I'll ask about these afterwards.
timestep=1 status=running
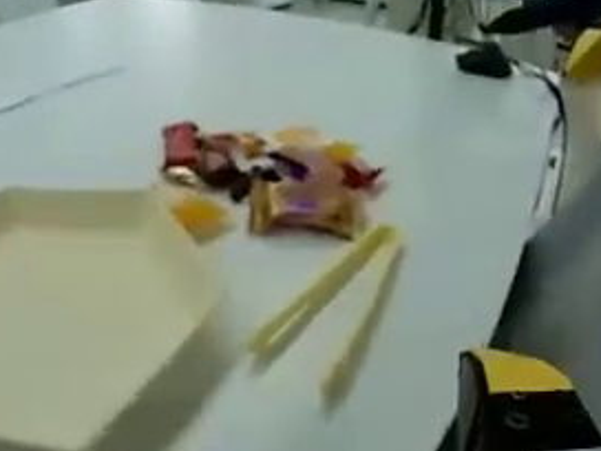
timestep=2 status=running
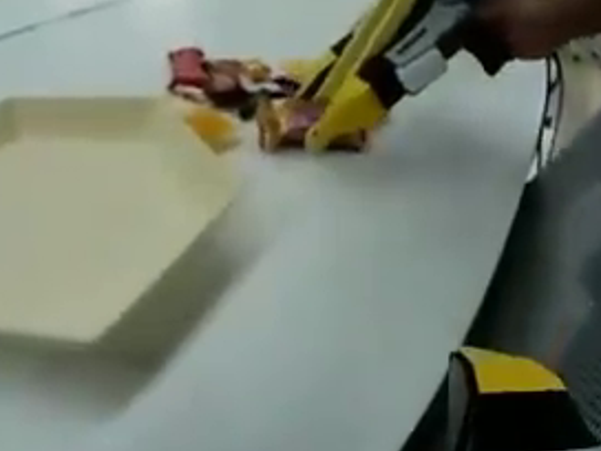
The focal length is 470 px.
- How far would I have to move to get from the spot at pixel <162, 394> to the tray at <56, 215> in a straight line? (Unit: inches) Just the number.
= 5.0
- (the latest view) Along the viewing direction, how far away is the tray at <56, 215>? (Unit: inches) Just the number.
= 9.5
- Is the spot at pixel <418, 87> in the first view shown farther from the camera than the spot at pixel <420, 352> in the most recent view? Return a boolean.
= true
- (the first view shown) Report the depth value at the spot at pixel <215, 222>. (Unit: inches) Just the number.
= 13.1
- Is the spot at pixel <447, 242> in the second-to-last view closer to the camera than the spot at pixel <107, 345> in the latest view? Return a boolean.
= false
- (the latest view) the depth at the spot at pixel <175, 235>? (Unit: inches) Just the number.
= 9.6
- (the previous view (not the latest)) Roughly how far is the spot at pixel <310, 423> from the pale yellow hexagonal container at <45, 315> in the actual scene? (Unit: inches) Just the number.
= 6.5
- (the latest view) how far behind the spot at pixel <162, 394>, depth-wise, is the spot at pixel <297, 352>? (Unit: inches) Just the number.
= 1.1
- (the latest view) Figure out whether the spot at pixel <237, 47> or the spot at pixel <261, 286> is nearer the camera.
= spot at pixel <261, 286>
